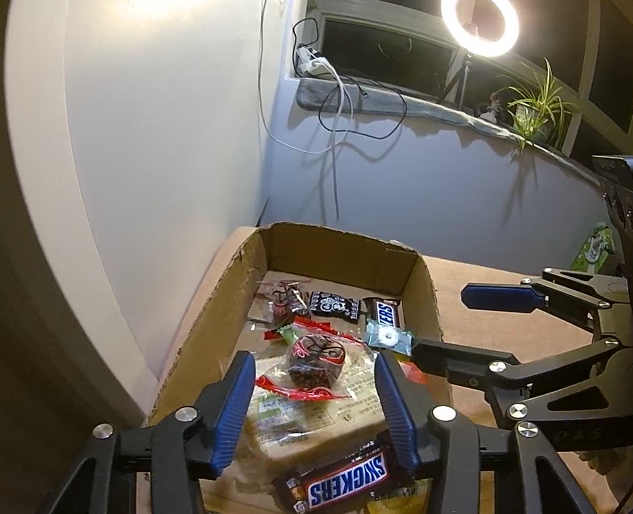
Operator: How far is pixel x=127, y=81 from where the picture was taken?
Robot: 122 mm.
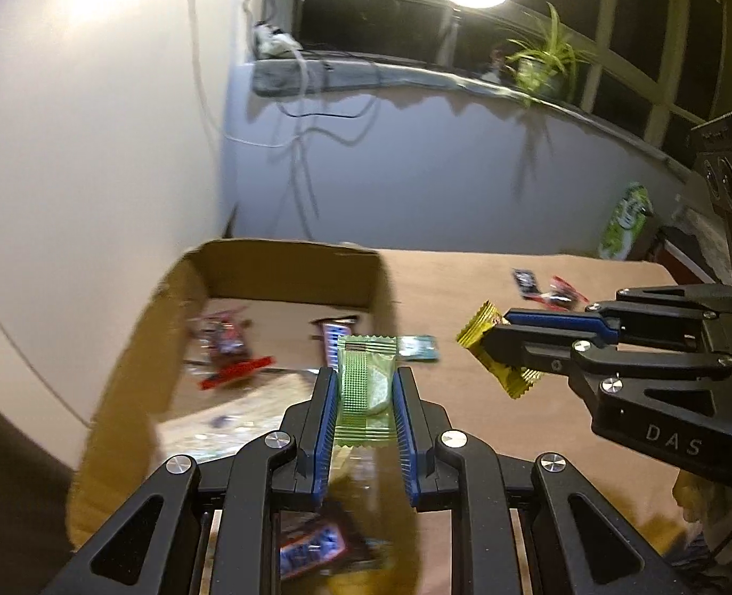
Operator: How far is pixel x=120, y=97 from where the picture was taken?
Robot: 182 mm.
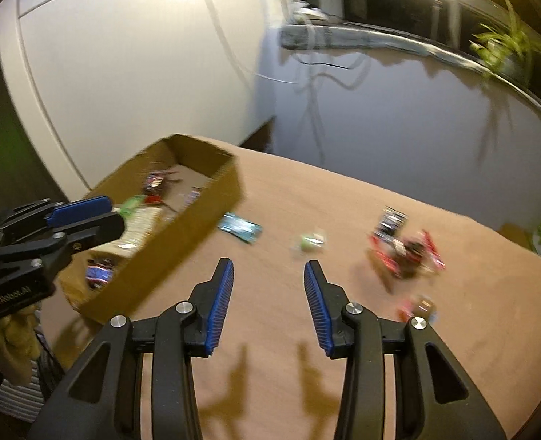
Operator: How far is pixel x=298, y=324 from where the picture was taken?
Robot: 189 mm.
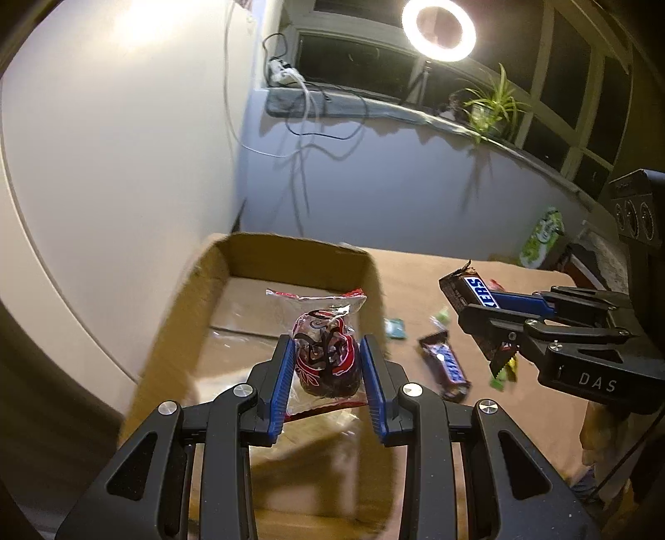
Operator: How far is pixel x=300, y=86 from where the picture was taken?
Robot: 521 mm.
